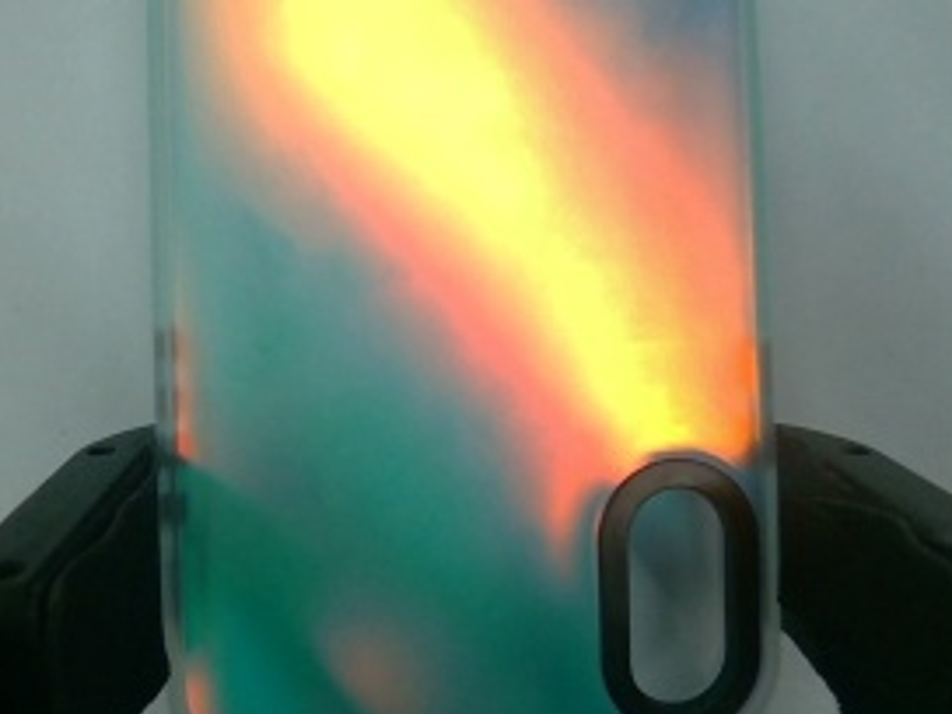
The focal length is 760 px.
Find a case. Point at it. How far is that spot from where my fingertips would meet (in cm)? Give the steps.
Where the fingertips would meet: at (457, 464), depth ≈ 11.2 cm
Case: at (467, 481), depth ≈ 8.1 cm
Ahead = object depth − fingertip depth = 8.1 − 11.2 = -3.1 cm
Right of the fingertips ≈ -0.1 cm
Down from the fingertips ≈ 0.0 cm
Straight-line distance = √(ahead² + right² + down²) = √((-3.1)² + (-0.1)² + 0.0²) = 3.1 cm
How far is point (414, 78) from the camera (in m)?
0.08
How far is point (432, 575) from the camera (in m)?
0.08
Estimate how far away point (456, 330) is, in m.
0.08
